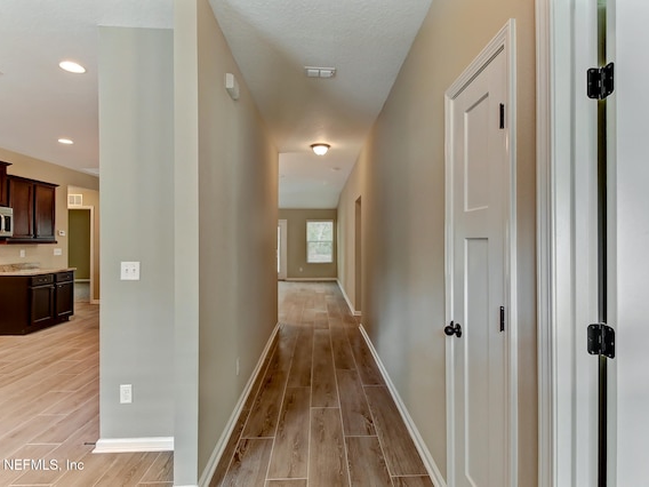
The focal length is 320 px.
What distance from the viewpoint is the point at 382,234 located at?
10.6ft

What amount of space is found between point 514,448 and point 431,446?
0.88m

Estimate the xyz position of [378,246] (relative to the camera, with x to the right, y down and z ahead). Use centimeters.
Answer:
(57, 3, 341)

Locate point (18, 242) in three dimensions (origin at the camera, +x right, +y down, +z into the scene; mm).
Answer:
(-4734, -11, 4978)

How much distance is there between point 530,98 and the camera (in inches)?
39.8

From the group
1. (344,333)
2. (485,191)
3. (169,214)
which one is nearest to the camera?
(485,191)

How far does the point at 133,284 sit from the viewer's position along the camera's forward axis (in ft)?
6.71

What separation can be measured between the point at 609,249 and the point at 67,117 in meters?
4.76

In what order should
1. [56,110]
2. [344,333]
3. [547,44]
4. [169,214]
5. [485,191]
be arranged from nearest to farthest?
[547,44], [485,191], [169,214], [56,110], [344,333]

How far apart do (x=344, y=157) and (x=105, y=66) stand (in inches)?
140

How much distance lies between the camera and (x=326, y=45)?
2.24 metres

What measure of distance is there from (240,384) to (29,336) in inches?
160

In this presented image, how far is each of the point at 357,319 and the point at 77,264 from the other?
8495mm

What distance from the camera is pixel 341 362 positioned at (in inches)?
140

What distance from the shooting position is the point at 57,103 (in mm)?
3233

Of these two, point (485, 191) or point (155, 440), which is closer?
point (485, 191)

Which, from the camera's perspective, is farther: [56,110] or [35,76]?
[56,110]

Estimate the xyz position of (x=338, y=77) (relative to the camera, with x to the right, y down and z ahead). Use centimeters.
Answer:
(12, -138, 269)

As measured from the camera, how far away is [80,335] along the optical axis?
463 centimetres

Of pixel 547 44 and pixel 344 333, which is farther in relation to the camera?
pixel 344 333

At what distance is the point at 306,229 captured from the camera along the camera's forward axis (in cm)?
1152

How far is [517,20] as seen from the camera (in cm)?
107

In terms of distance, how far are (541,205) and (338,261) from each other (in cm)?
973
